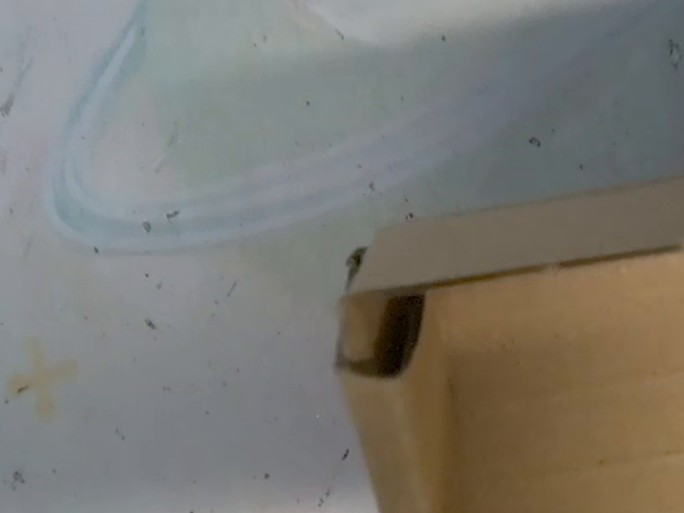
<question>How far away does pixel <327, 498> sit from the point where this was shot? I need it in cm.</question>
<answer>19.2 centimetres.</answer>
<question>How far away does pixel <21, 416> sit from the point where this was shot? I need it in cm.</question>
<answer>22.6 centimetres.</answer>
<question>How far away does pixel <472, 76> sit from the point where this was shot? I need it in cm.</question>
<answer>20.6 centimetres.</answer>
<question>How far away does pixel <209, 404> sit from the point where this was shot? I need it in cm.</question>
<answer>20.8 centimetres.</answer>
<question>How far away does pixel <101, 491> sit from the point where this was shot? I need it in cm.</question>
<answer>21.3 centimetres.</answer>
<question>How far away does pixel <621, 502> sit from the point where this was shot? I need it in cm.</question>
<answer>11.9 centimetres.</answer>
